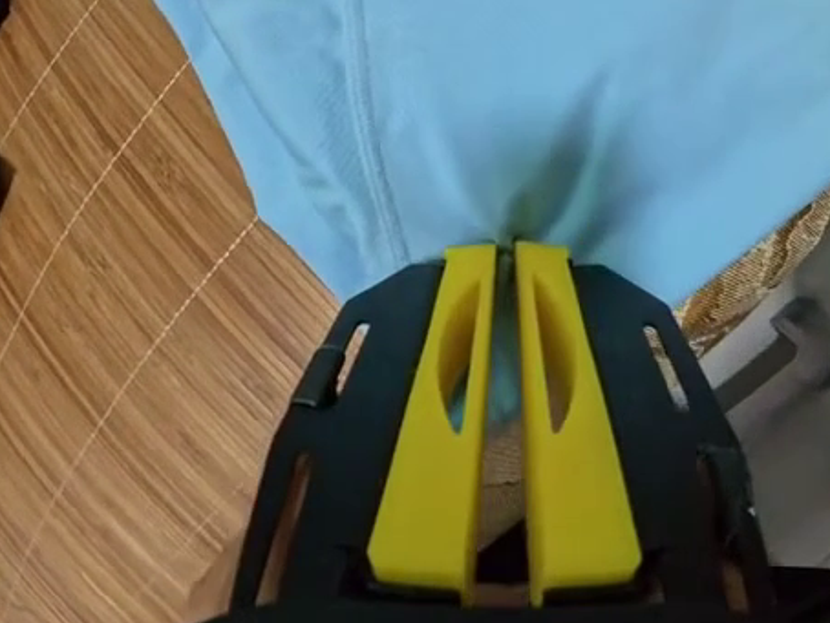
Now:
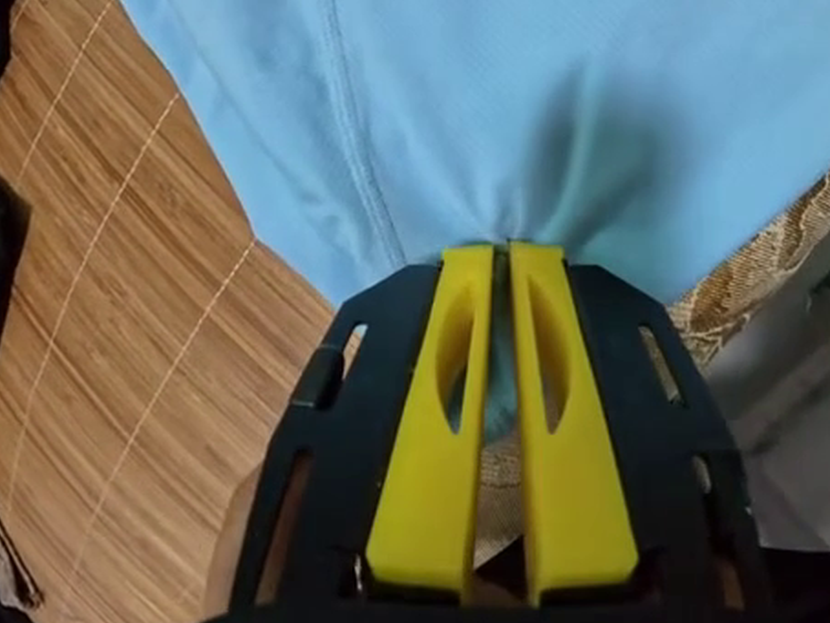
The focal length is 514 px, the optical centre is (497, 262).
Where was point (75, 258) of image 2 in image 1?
[57, 226]
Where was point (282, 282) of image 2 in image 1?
[280, 265]
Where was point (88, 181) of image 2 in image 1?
[80, 147]
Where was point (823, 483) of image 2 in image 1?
[774, 508]
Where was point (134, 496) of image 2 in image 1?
[98, 481]
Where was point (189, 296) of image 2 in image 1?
[178, 274]
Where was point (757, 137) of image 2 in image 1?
[756, 159]
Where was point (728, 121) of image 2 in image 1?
[730, 142]
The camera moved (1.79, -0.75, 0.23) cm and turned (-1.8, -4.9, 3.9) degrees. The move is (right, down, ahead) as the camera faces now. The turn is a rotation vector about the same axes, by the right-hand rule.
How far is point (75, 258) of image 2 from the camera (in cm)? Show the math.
Match in image 1: (57, 226)
Lens distortion: too large to triangulate
Depth by eye ≈ 20.7 cm
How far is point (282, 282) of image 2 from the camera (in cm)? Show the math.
Match in image 1: (280, 265)
Lens distortion: too large to triangulate
Depth by eye ≈ 19.9 cm
